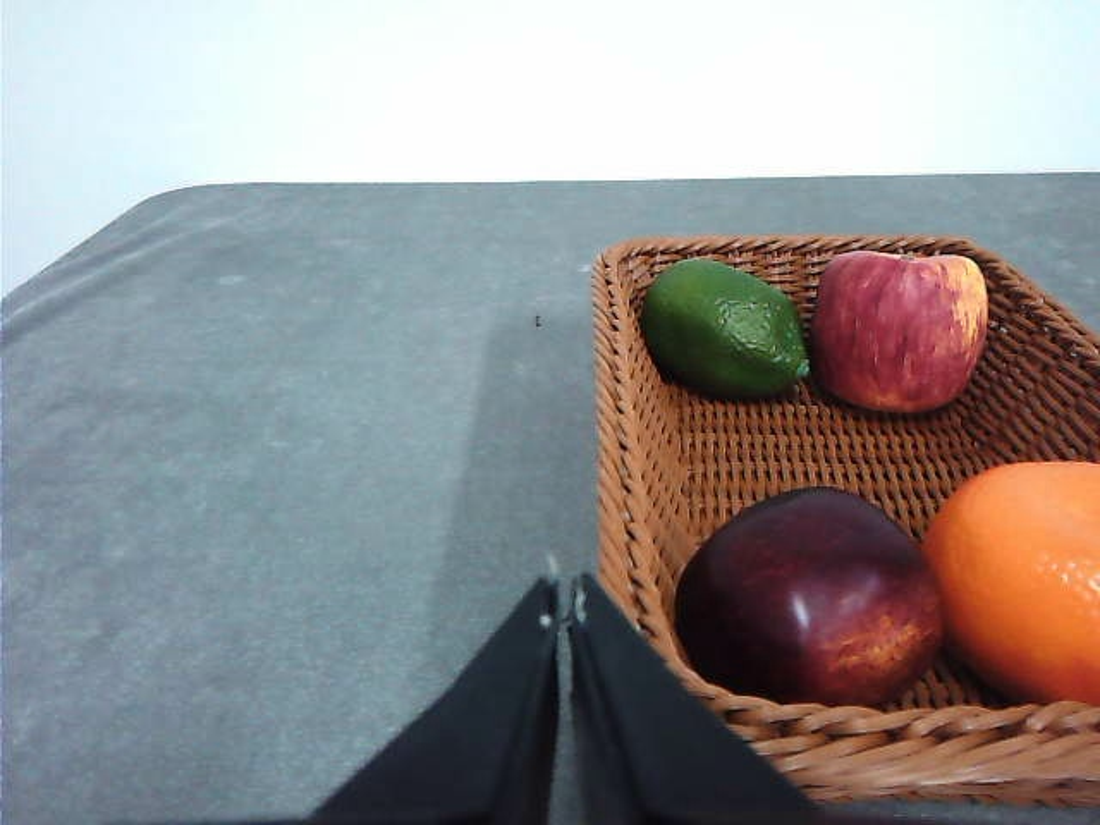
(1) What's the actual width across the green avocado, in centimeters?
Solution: about 5.6 cm
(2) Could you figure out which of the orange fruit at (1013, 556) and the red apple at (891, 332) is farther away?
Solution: the red apple
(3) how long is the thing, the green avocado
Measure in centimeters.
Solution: about 8.2 cm
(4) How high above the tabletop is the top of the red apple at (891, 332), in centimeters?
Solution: about 8.2 cm
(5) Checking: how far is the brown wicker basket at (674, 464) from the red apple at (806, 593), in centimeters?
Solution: about 12.6 cm
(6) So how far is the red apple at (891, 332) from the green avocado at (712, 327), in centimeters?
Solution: about 7.3 cm
